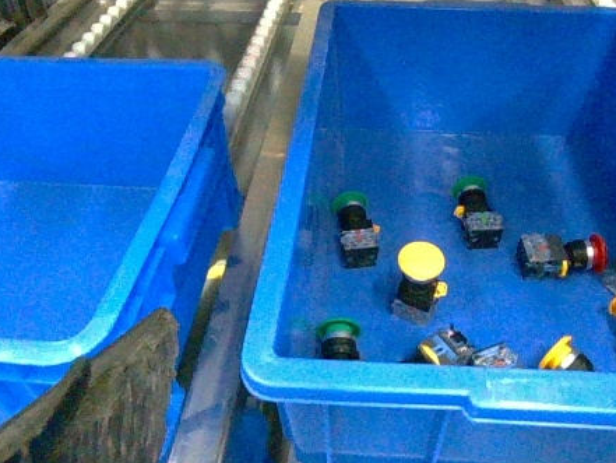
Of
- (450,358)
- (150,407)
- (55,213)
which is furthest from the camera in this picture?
(55,213)

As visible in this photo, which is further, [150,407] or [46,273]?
[46,273]

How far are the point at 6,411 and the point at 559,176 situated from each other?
590 mm

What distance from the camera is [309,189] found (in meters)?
0.42

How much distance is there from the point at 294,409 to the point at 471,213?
327mm

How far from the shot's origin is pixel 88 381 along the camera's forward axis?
0.08 meters

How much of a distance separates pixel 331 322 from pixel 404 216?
7.51 inches

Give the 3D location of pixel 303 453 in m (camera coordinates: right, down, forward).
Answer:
(-0.002, 0.145, 0.373)

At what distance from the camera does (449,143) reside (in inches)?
27.92

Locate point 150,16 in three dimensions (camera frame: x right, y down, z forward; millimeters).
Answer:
(-285, -390, 1012)

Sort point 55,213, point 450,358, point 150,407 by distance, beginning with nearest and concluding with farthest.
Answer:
point 150,407 → point 450,358 → point 55,213

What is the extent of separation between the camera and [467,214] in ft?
1.88

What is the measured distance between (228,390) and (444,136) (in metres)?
0.46

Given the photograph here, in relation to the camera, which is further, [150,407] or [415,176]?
[415,176]

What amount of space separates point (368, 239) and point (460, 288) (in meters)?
0.10

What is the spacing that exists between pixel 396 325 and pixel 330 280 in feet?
0.27

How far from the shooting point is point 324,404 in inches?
12.16

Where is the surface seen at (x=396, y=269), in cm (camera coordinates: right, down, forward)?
(8.8, 3.7, 55.1)

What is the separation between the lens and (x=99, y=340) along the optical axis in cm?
30.1

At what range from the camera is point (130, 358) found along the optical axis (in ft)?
0.29

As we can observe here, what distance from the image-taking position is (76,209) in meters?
0.63

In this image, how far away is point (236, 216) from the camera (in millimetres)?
554
